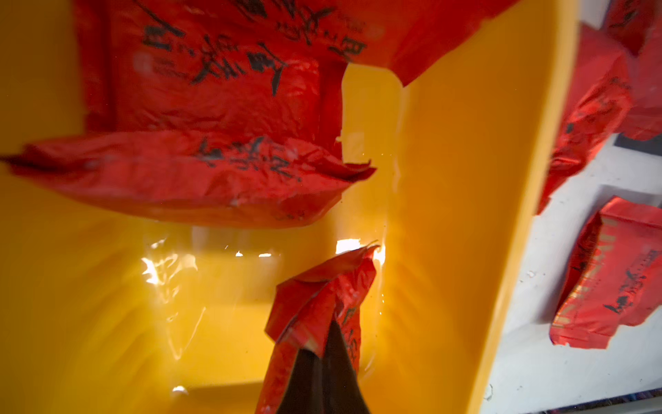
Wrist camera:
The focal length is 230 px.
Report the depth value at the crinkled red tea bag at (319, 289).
85 millimetres
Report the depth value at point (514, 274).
76 millimetres
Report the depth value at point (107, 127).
85 millimetres
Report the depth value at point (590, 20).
123 millimetres
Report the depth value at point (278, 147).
66 millimetres
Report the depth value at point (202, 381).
148 millimetres
